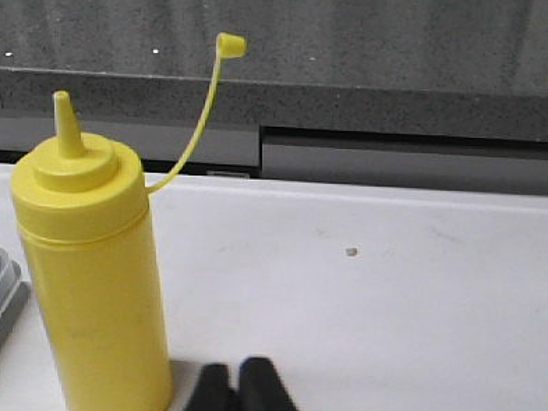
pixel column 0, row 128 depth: 24.5 in
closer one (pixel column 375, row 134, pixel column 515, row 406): pixel column 515, row 406
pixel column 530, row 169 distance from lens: 22.7 in
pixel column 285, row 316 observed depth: 18.3 in
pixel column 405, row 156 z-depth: 23.0 in
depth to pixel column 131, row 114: 22.9 in
